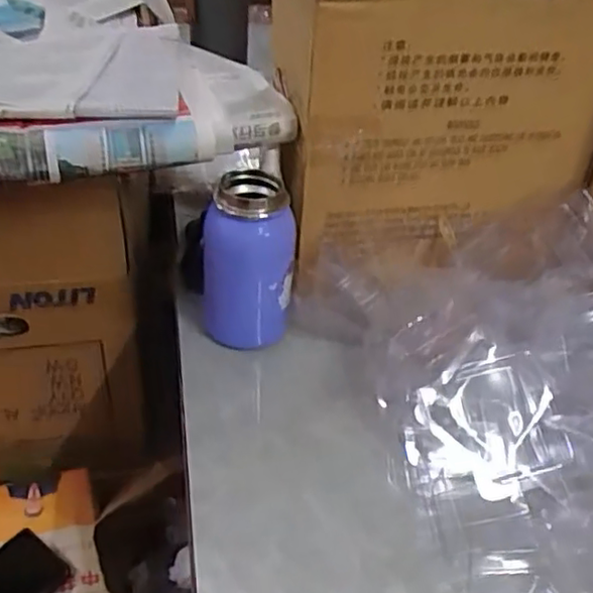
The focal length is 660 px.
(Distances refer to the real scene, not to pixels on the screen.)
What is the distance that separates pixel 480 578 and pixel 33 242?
19.24 inches

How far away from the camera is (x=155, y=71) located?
2.056ft

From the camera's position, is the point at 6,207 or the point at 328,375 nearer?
the point at 328,375

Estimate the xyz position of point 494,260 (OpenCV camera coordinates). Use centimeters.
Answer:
(19.1, -3.4, 64.6)

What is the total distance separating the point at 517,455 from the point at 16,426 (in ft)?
1.923

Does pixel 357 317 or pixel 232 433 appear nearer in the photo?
pixel 232 433

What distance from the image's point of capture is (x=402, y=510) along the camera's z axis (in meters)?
0.461

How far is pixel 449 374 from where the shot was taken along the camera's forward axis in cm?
48.3

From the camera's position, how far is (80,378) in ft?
2.472

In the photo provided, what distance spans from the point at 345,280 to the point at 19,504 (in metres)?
0.464

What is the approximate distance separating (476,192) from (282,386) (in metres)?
0.258

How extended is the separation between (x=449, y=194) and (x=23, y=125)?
1.210 feet

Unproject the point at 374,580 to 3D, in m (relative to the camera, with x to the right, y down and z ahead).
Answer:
(0.050, 0.182, 0.419)

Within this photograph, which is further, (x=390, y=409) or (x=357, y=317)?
(x=357, y=317)

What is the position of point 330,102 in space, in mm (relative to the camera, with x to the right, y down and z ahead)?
(27, -156, 544)

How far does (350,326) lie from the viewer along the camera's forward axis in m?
0.585

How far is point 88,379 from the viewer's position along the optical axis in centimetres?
75.7

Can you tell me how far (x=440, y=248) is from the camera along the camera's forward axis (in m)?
0.648

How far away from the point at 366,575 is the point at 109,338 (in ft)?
1.381

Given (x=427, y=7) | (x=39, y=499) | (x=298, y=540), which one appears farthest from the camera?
(x=39, y=499)

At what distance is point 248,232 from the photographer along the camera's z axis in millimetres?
513

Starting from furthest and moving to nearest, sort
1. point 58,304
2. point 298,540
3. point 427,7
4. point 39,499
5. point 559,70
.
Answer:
point 39,499
point 58,304
point 559,70
point 427,7
point 298,540

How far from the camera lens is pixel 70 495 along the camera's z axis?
0.772 m
